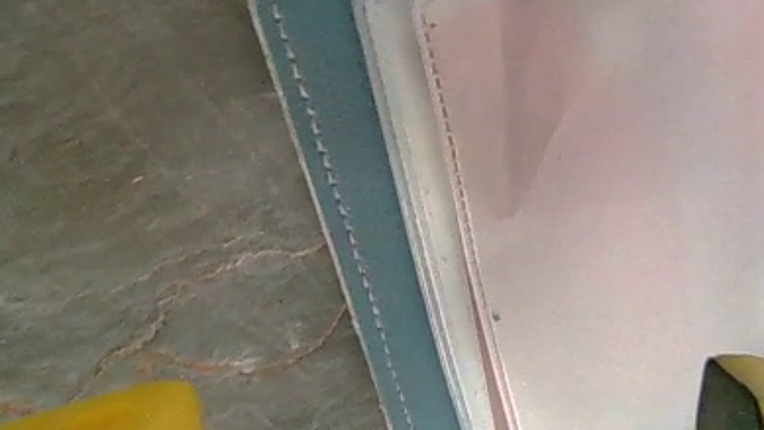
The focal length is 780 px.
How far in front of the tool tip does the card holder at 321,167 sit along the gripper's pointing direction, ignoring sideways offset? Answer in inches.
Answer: ~1.2 in
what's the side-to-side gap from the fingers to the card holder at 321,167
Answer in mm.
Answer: 19 mm left
